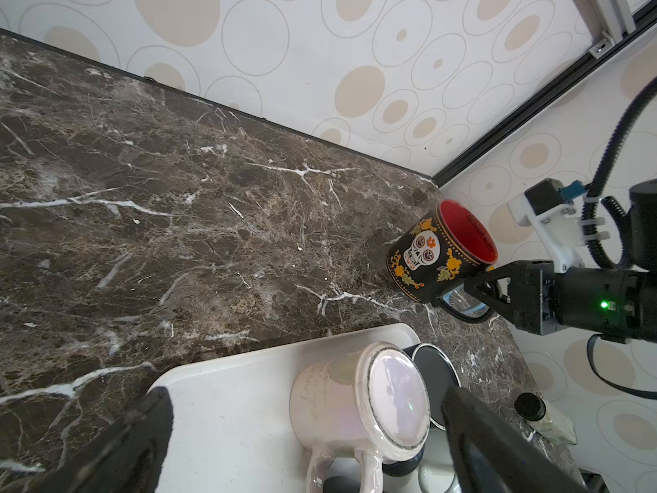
From the camera, how far is the skull mug near column 430, row 256? (Unit: mm)

Its depth is about 377 millimetres.

Say the depth of the spot at pixel column 516, row 402. (Unit: mm)

Looks like 543 millimetres.

Say the depth of the spot at pixel column 362, row 120. (Unit: mm)

Around 619 millimetres.

I need the actual distance from the spot at pixel column 577, row 298 to the spot at pixel column 375, row 189, not the on-screen one. (Unit: mm)

It comes to 396 millimetres.

Compared to the spot at pixel column 365, row 61, how much farther from the lens is the spot at pixel column 375, row 189? (Unit: mm)

The spot at pixel column 375, row 189 sits 104 millimetres further back.

closer one? the spot at pixel column 21, row 270 / the spot at pixel column 353, row 205

The spot at pixel column 21, row 270 is closer.

Could you estimate how far the spot at pixel column 577, row 298 is from the camera? (Unit: mm)

277 millimetres, roughly.

Judging from the image, how far is the spot at pixel column 21, row 270 from the skull mug near column 430, row 256? (Unit: mm)

My estimate is 425 millimetres.

